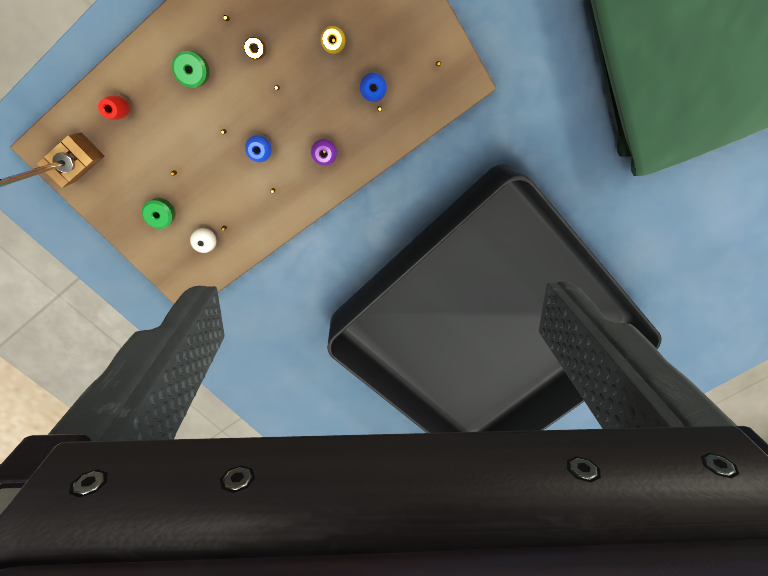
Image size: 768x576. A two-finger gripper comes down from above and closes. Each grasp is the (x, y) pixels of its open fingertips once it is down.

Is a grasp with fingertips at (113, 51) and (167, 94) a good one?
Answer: No

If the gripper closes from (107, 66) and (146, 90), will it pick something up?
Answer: No

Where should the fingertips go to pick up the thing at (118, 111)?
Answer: [[109, 77], [132, 133]]

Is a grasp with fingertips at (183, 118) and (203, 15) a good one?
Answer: Yes

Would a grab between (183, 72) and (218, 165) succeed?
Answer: No

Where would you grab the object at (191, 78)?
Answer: [[185, 33], [199, 102]]

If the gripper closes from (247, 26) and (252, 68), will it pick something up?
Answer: Yes

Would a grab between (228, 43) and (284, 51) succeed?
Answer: Yes

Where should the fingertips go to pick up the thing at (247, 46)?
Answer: [[256, 18], [256, 74]]

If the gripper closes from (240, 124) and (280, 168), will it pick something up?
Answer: Yes

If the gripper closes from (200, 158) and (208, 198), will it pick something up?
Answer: No

